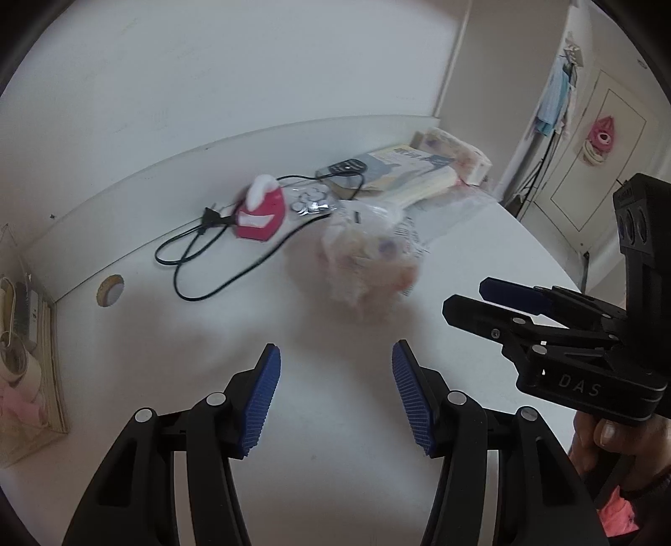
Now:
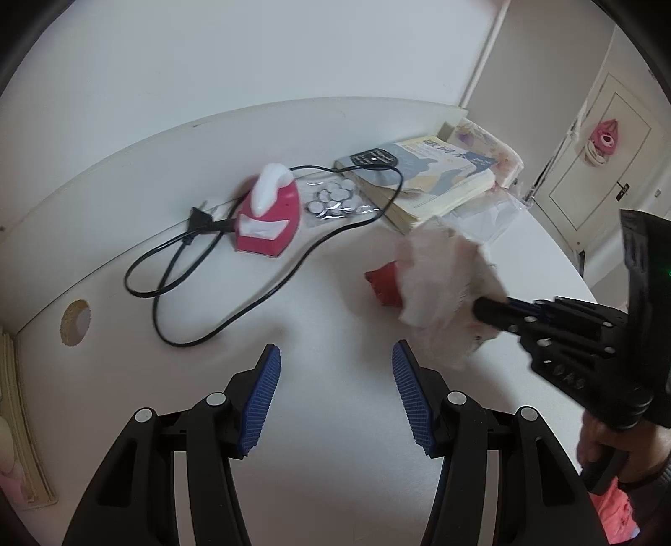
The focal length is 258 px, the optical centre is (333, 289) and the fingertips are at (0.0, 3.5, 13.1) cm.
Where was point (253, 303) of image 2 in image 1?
[248, 269]
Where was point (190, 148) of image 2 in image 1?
[202, 164]
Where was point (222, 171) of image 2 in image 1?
[226, 181]
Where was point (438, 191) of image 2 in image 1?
[396, 189]
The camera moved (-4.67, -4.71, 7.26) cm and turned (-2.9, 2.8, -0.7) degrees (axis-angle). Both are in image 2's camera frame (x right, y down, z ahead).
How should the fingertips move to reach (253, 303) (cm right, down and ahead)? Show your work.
Same point in image 1: (248, 269)
Lens distortion: small
Without the rotation = (248, 269) rotated by (2.9, -2.8, 0.7) degrees = (234, 254)
Disparity in y = 254 − 303 = -49 px
Pixels from centre = 254 − 289 = -35 px
Depth = (focal length × move down − pixels from centre × move ahead) / disparity = (258 × (-4.71) − (-35) × 7.26) / (-49) = (-1215.18 − (-254.1)) / (-49) = -961.08 / (-49) = 19.6 cm
Right of the camera ≈ -6.3 cm
Down from the camera ≈ 1.2 cm
Offset = (right, down, depth) − fingertips = (-6.3, 1.2, 19.6) − (0.0, 3.5, 13.1) = (-6.3, -2.3, 6.5) cm
Between the fingers? no
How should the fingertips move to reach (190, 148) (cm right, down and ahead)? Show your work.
Same point in image 1: (202, 164)
Lens distortion: too large to triangulate
Depth by eye ≈ 17.9 cm
Right of the camera ≈ -12.8 cm
Down from the camera ≈ -12.6 cm
Offset = (right, down, depth) − fingertips = (-12.8, -12.6, 17.9) − (0.0, 3.5, 13.1) = (-12.8, -16.1, 4.8) cm
Between the fingers? no
